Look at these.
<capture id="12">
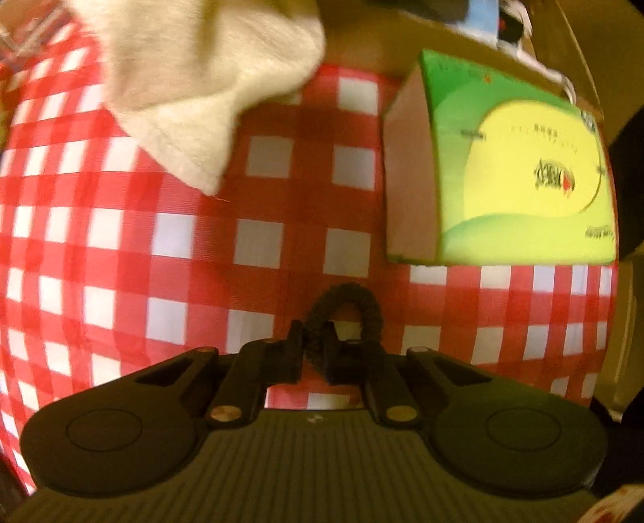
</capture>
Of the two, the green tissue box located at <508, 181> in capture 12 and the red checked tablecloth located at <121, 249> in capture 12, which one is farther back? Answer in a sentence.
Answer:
My answer is the red checked tablecloth.
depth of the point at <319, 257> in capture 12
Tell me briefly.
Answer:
Roughly 17.0 centimeters from the viewpoint.
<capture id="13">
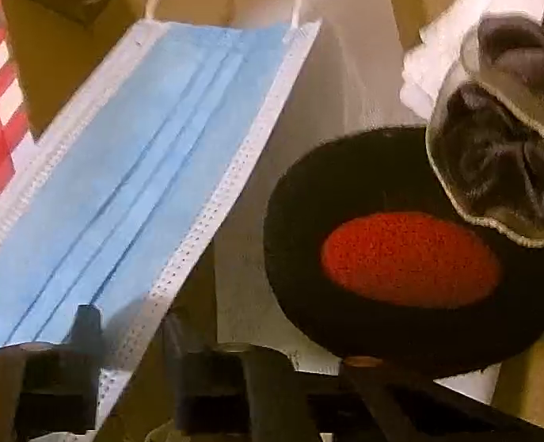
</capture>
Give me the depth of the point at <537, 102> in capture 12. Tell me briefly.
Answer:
9.5 centimeters from the camera.
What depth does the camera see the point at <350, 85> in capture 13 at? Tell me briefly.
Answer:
Approximately 19.5 centimeters.
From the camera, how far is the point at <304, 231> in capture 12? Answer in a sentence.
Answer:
It's 17.0 centimeters away.
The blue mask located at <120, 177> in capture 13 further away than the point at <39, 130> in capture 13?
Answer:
no
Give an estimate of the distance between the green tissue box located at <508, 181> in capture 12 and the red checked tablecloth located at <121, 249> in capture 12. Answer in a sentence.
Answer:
My estimate is 20.9 centimeters.
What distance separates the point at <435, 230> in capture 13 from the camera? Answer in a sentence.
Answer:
Its depth is about 15.2 centimeters.
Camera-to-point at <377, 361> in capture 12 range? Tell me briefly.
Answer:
8.6 centimeters from the camera.
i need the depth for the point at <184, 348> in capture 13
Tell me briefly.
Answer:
Around 10.1 centimeters.
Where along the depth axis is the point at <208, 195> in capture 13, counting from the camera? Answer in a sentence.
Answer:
Its depth is about 16.5 centimeters.
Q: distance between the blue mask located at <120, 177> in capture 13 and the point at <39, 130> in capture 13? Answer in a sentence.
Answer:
My estimate is 6.6 centimeters.
